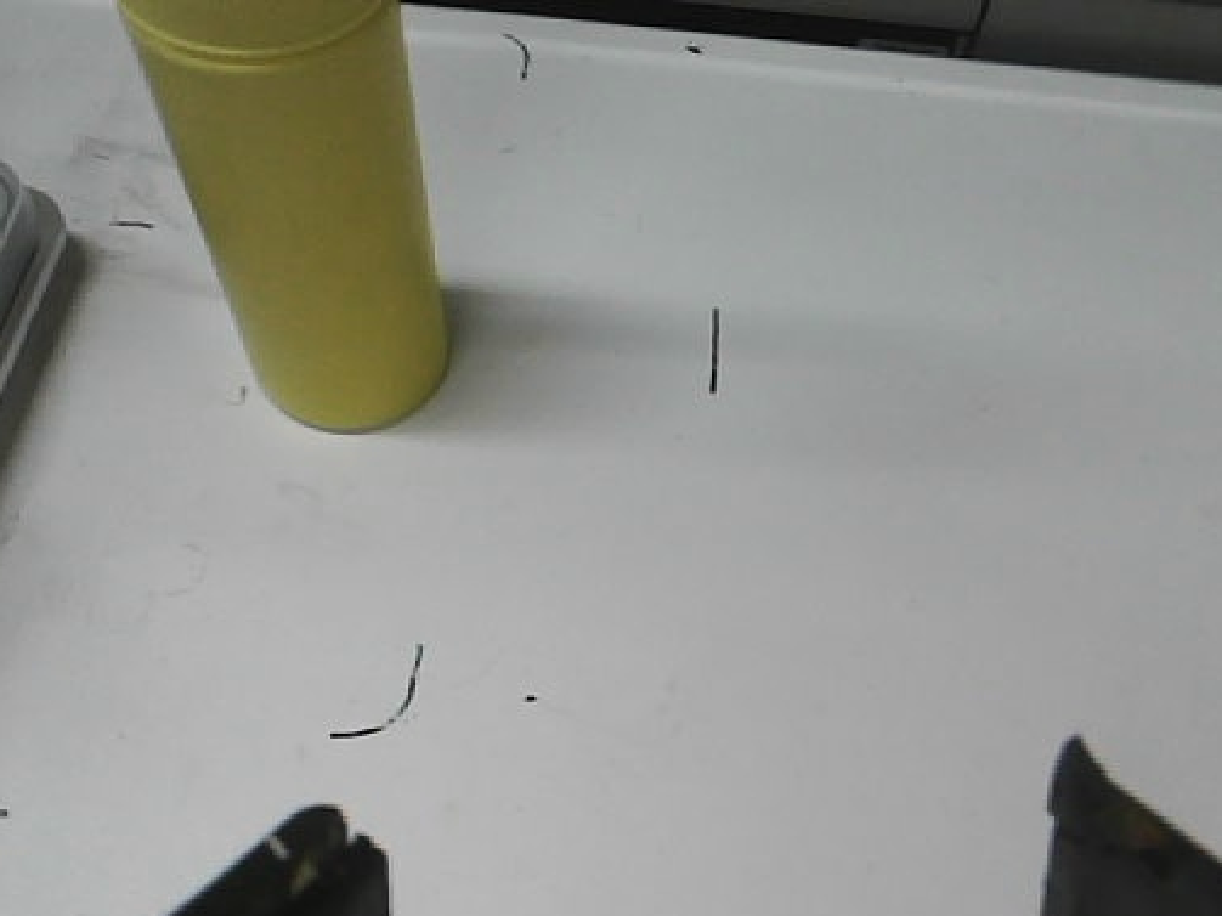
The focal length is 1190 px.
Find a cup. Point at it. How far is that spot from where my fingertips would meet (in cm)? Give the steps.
Where the fingertips would meet: pixel (716, 883), depth ≈ 11.7 cm
Cup: pixel (280, 95), depth ≈ 27.4 cm
Ahead = object depth − fingertip depth = 27.4 − 11.7 = 15.7 cm
Right of the fingertips ≈ -9.5 cm
Down from the fingertips ≈ -13.6 cm
Distance = √(ahead² + right² + down²) = √(15.7² + (-9.5)² + (-13.6)²) = 22.8 cm
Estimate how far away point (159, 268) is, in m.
0.42
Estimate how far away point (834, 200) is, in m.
0.47
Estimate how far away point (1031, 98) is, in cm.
50.3
